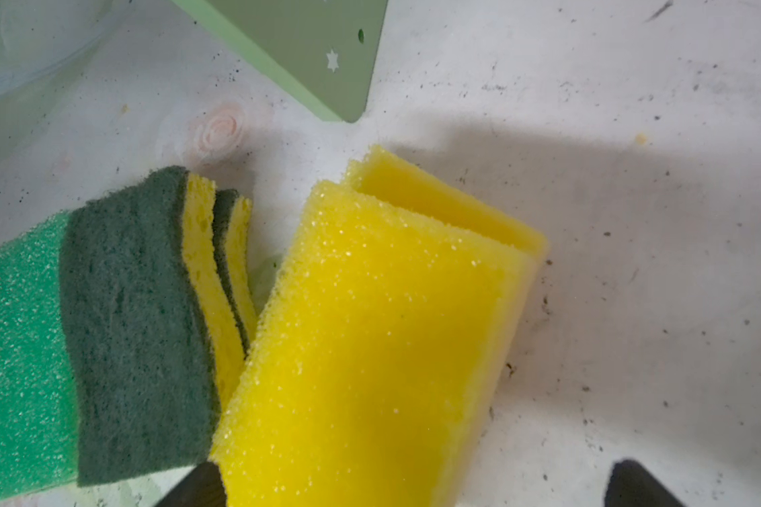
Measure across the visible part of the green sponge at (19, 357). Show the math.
Physical size ≈ 11.5 cm
Edge pixels: (18, 238), (22, 493)
Apparent size = √((22 - 18)² + (493 - 238)²) = 255 px
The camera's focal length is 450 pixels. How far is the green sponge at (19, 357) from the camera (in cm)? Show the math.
Depth = focal length × physical size / apparent size = 450 × 11.5 / 255 = 20.3 cm
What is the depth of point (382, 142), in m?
0.214
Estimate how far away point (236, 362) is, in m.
0.182
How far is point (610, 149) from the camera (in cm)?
17.6
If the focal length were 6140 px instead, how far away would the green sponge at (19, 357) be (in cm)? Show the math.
Depth = focal length × physical size / apparent size = 6140 × 11.5 / 255 = 276.9 cm
